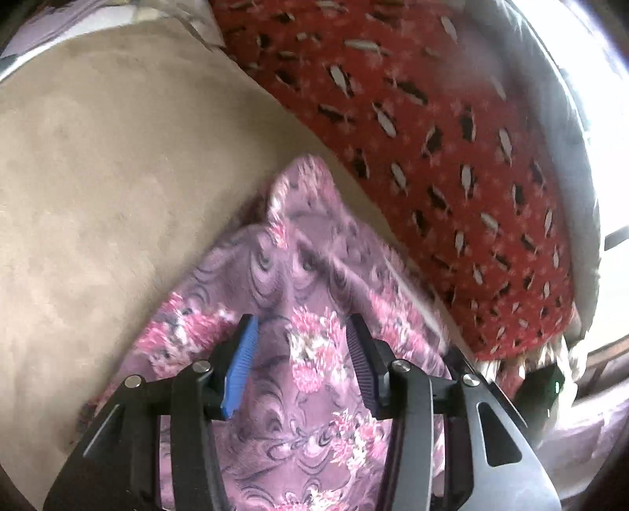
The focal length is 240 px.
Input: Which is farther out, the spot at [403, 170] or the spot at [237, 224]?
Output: spot at [403, 170]
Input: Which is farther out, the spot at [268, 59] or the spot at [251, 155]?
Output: spot at [268, 59]
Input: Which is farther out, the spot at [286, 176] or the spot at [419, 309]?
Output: spot at [419, 309]
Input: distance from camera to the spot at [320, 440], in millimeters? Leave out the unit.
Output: 124
